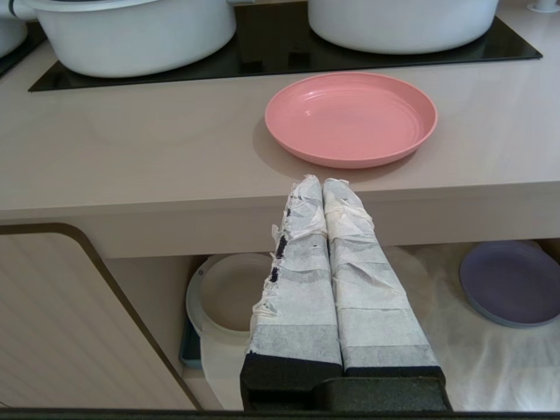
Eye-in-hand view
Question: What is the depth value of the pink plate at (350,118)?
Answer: Around 47.9 centimetres

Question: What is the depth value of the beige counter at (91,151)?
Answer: Around 48.2 centimetres

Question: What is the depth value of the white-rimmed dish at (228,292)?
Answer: Around 80.7 centimetres

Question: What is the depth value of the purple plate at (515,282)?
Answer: Around 74.4 centimetres

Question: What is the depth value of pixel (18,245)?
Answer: Around 45.2 centimetres

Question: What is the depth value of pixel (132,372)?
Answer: Around 69.1 centimetres

